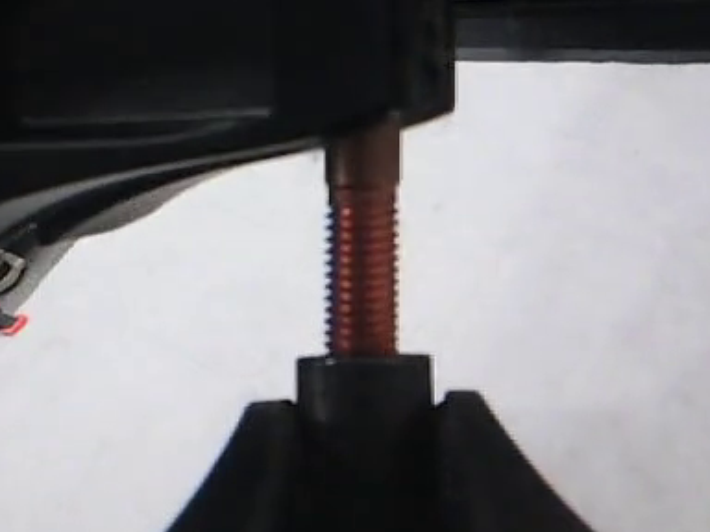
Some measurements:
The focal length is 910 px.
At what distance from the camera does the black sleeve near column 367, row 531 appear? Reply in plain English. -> The z-distance from the camera to the black sleeve near column 367, row 531 is 109 millimetres.
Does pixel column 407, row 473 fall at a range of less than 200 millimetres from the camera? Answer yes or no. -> yes
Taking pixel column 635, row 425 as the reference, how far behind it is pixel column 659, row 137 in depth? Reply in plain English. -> Measured from the camera, pixel column 659, row 137 sits behind pixel column 635, row 425 by 119 millimetres.
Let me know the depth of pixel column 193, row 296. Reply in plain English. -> The estimated depth of pixel column 193, row 296 from the camera is 602 millimetres.
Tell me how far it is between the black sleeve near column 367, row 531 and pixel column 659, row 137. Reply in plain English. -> As the crow flies, the black sleeve near column 367, row 531 to pixel column 659, row 137 is 445 millimetres.
